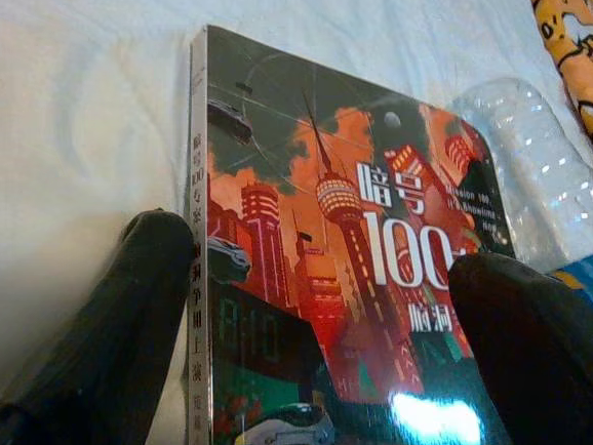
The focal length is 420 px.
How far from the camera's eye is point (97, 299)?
6.8 cm

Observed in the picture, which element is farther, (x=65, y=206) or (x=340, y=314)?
(x=340, y=314)

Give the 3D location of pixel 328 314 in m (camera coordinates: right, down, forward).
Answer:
(0.009, 0.026, 0.116)

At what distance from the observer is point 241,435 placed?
0.301 ft

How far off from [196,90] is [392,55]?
0.425ft

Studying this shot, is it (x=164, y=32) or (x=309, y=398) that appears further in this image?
(x=164, y=32)

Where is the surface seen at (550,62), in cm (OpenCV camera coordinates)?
(25.2, -15.9, 42.1)

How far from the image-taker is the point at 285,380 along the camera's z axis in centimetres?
10.2

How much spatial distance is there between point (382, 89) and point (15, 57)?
0.399 ft

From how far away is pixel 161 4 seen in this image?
13.3 cm

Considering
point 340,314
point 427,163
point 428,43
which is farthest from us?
point 428,43

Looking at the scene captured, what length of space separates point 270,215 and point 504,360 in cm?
6.6

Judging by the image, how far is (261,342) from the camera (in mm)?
102

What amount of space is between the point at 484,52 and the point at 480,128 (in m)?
0.116

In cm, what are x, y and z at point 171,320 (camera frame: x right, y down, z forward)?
(-2.6, 2.0, 8.6)

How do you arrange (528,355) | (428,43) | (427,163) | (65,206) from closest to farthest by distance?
1. (528,355)
2. (65,206)
3. (427,163)
4. (428,43)

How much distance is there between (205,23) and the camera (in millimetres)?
142

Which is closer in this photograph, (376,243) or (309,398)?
(309,398)

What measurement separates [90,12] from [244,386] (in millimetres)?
108

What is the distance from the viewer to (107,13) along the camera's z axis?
0.119 m

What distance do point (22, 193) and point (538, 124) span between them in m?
0.229

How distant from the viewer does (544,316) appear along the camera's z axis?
0.068 meters

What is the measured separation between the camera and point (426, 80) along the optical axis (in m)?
0.230
